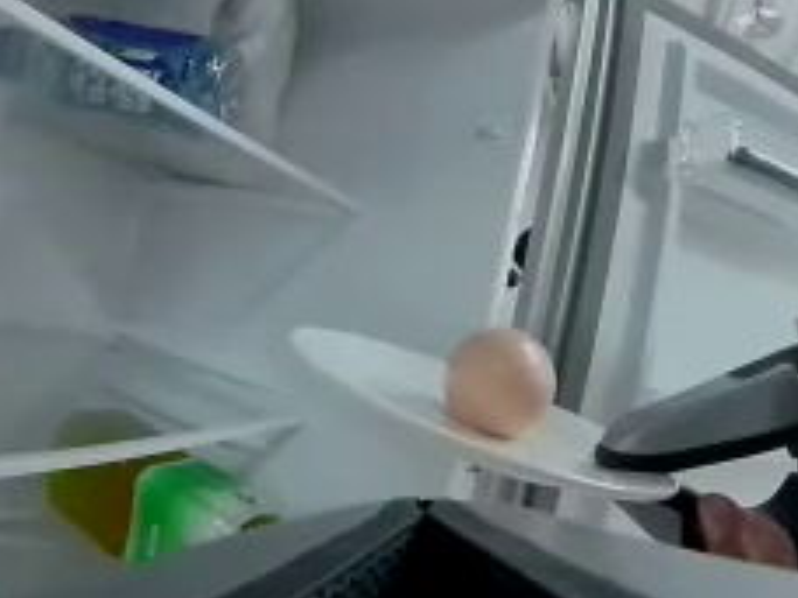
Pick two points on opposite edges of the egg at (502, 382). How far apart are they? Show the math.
Physical span: about 3.9 cm
Endpoints: (446, 382), (554, 382)
Apparent span = 554 - 446 = 108 px
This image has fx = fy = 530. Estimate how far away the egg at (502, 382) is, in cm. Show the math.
Depth = focal length * physical span / apparent span = 530 * 3.9 / 108 = 19.1 cm
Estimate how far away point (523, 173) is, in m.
0.45
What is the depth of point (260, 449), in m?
0.47
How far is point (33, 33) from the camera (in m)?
0.19
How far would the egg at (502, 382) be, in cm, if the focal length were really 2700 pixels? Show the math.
Depth = focal length * physical span / apparent span = 2700 * 3.9 / 108 = 97.5 cm
